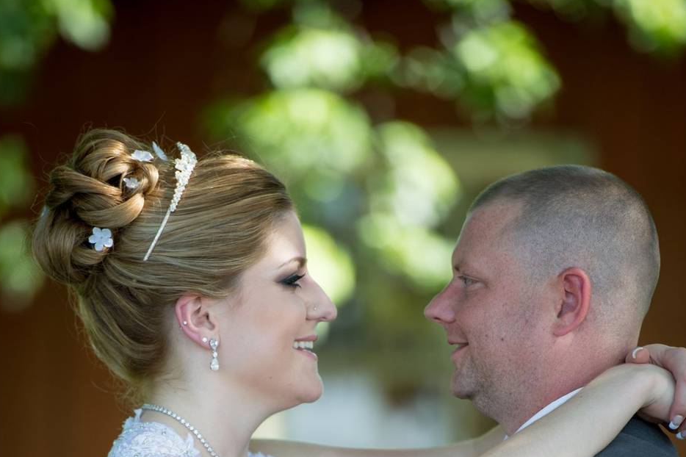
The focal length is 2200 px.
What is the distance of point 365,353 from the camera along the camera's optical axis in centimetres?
1358

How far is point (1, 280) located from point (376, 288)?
352cm

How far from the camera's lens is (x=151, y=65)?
44.4 ft

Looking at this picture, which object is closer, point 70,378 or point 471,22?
point 471,22

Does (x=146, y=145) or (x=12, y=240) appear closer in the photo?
(x=146, y=145)

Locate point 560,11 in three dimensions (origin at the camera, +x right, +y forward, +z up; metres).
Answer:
(1.10, 11.07, 1.09)

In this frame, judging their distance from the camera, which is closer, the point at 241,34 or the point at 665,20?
the point at 665,20

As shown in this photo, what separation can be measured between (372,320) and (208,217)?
7.64 metres

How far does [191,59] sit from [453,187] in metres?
3.65

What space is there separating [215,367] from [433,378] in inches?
309

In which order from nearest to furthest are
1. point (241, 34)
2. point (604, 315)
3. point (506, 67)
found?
point (604, 315) < point (506, 67) < point (241, 34)

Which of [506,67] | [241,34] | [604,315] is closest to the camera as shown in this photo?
[604,315]

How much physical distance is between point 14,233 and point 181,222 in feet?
14.8

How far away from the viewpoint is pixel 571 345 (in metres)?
5.62

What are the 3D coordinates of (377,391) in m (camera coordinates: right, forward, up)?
(0.21, 13.58, -1.01)

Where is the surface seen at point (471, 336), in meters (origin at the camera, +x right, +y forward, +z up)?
(0.34, 5.88, -0.29)

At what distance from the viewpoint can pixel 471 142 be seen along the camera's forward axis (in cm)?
1347

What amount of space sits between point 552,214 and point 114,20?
7897mm

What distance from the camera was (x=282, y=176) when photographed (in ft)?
30.0

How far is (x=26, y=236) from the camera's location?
634cm

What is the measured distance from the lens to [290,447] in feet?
22.7

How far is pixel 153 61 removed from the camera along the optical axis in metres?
13.5

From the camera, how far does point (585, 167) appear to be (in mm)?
6082
